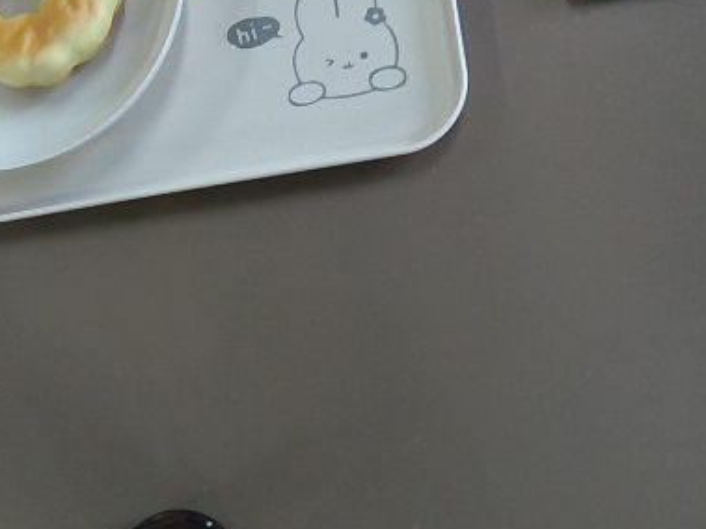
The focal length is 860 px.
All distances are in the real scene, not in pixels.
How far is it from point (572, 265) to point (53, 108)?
0.905 feet

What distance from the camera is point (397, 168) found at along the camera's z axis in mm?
420

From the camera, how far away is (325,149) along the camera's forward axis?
0.426 metres

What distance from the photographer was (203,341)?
0.429m

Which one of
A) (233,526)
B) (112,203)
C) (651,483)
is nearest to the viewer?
(651,483)

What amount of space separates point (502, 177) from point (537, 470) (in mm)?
136

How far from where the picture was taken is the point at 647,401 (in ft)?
1.281

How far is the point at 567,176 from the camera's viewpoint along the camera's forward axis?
1.332ft

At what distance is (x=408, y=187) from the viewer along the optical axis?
0.419 metres

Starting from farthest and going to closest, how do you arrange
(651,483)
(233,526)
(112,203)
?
1. (112,203)
2. (233,526)
3. (651,483)

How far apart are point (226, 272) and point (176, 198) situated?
0.048 meters

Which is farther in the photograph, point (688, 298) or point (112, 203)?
point (112, 203)

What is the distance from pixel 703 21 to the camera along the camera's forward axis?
1.320 feet

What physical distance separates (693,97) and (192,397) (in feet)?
0.910

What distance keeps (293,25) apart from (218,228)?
110 mm

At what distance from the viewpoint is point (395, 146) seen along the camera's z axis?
1.373 ft

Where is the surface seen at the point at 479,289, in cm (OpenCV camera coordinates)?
(5.9, 1.2, 40.8)

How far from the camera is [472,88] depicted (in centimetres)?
41.8

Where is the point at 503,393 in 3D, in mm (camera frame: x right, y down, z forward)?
(69, 60, 401)

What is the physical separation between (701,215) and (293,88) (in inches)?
7.97

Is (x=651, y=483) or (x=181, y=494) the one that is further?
(x=181, y=494)

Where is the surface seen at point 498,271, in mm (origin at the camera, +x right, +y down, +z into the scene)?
(68, 3, 407)
